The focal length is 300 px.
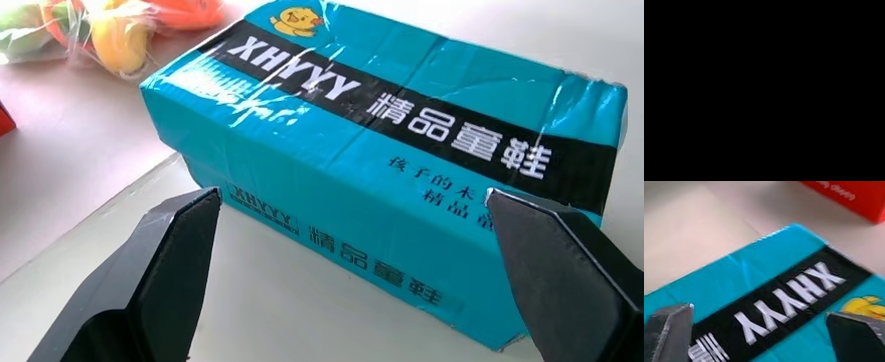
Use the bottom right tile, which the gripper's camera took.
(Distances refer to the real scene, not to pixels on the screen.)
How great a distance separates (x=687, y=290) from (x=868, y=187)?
281 mm

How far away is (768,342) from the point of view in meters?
0.18

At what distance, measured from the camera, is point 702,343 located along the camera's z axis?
0.17m

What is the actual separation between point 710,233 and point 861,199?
20.4cm

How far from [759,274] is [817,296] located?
1.78 inches

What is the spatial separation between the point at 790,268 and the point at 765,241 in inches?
1.48

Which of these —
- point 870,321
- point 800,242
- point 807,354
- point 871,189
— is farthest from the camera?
point 871,189

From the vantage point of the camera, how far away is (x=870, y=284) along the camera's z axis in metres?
0.21

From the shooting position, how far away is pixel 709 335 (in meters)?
0.18

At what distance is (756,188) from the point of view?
504 millimetres

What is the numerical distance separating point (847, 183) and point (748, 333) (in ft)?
0.99

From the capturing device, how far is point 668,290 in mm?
208

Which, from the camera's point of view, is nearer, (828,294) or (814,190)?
(828,294)

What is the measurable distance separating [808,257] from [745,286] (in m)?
0.06

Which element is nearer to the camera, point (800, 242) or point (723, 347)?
point (723, 347)

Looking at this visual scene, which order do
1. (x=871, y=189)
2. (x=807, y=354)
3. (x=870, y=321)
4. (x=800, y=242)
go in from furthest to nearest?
(x=871, y=189) > (x=800, y=242) > (x=807, y=354) > (x=870, y=321)

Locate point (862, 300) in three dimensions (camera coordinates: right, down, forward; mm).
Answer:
(65, 20, 202)

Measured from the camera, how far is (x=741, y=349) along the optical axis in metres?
0.17

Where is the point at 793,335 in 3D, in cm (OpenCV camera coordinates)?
(1.7, 3.9, 18.1)

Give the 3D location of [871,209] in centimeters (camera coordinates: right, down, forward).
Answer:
(13.6, -7.7, 39.9)

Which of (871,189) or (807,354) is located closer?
(807,354)

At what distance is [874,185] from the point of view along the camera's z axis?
381 millimetres

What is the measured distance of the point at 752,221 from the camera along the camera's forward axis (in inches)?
16.86
